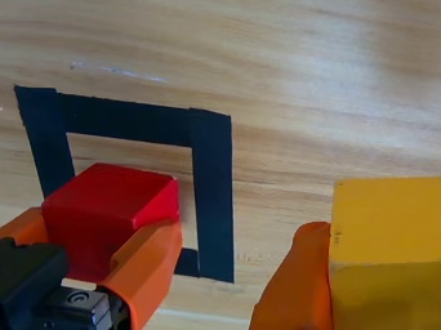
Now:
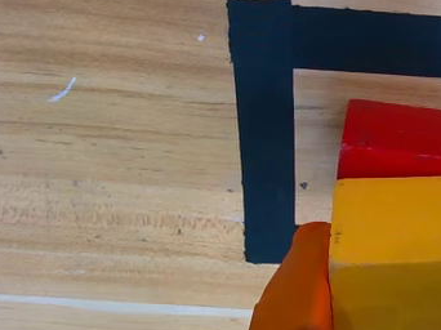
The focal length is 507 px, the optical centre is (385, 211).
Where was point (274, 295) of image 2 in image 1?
on the gripper
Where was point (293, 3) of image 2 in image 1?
[57, 91]
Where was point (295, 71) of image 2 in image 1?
[68, 134]
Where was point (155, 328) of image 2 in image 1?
out of view
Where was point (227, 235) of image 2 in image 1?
hidden
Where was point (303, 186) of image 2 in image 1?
hidden
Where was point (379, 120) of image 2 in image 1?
[108, 173]
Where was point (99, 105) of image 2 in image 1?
out of view
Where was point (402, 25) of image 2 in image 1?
[132, 109]
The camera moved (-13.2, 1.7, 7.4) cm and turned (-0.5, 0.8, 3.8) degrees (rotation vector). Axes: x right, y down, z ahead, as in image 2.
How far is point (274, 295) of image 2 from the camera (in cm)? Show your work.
Same point in image 1: it moves with the camera, so can't triangulate
Depth ≈ 11.2 cm
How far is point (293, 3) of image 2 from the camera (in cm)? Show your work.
Same point in image 1: (57, 91)
Lens distortion: small
Corrected for the turn = (57, 91) rotated by (0.5, -0.8, -3.8) degrees = (39, 108)
Shift in x = 39 - 293 = -254 px
Pixels from centre = 39 - 385 = -346 px
Depth = (focal length × move right - pixels from centre × move ahead) / shift = (507 × (-13.2) - (-346) × 7.4) / (-254) = (-6692.4 - (-2560.4)) / (-254) = -4132 / (-254) = 16.3 cm
